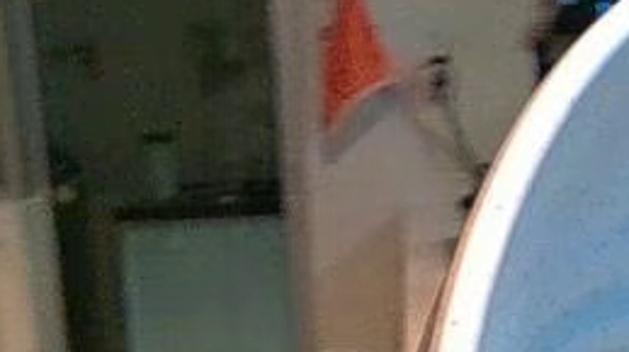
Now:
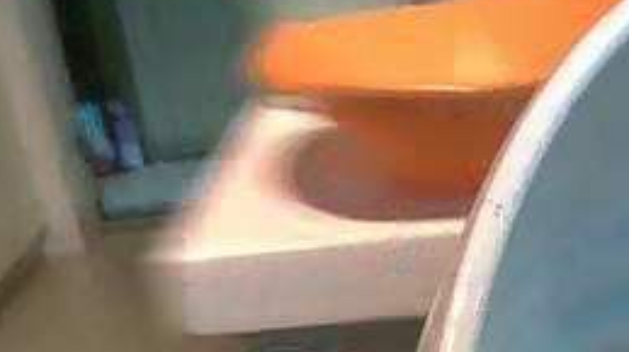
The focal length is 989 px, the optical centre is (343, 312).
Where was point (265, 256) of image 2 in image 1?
out of view
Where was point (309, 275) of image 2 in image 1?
out of view
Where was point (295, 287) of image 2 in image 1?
out of view
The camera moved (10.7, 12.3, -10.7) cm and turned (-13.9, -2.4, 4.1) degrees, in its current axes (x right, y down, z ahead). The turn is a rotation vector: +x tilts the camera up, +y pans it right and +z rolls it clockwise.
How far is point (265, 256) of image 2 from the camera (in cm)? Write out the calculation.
Same point in image 1: out of view, so can't triangulate
Depth ≈ 39.1 cm
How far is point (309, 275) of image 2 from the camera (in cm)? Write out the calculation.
Same point in image 1: out of view, so can't triangulate
Depth ≈ 39.3 cm
